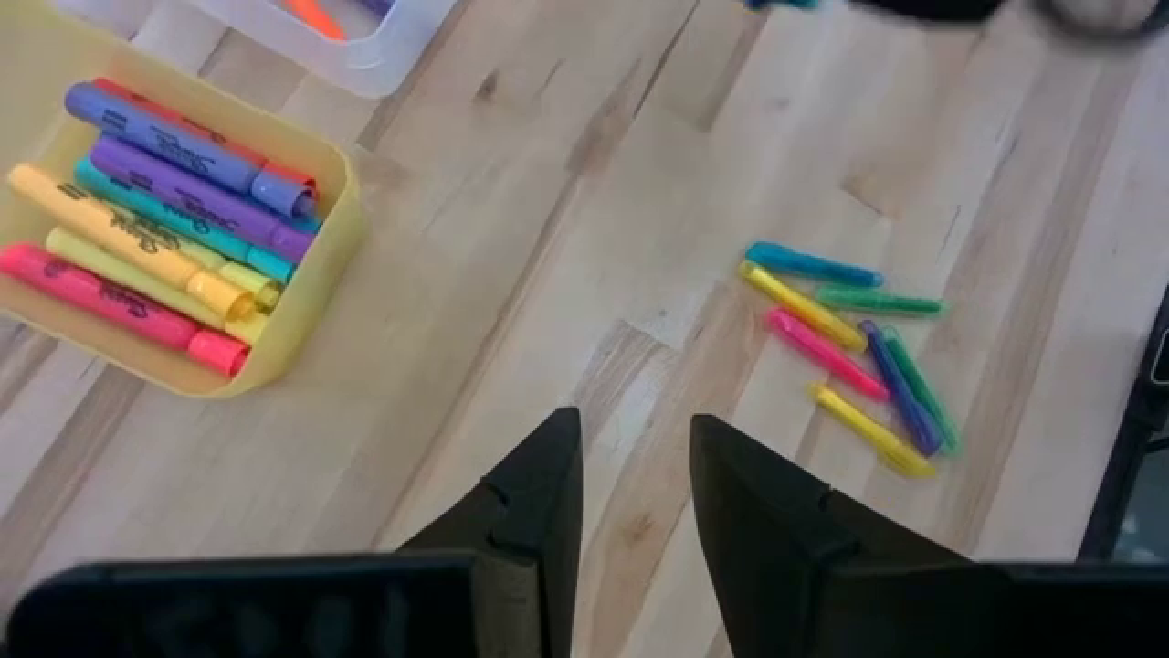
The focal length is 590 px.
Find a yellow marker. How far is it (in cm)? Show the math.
Location: (806, 309)
Edges: (740, 267), (864, 347)
Size in pixels = sqrt((864 - 740)^2 + (347 - 267)^2) = 148 px
Real size ≈ 8.8 cm
Depth = focal length * real size / size in pixels = 590 * 8.8 / 148 = 35.1 cm
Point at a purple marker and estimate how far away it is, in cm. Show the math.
Location: (192, 152)
Edges: (67, 93), (313, 207)
Size in pixels = sqrt((313 - 67)^2 + (207 - 93)^2) = 271 px
Real size ≈ 12.8 cm
Depth = focal length * real size / size in pixels = 590 * 12.8 / 271 = 27.9 cm
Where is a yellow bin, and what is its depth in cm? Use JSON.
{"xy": [59, 53], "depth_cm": 28.6}
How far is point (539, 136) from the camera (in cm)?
34.7
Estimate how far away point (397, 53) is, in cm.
31.2
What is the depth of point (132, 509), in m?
0.292
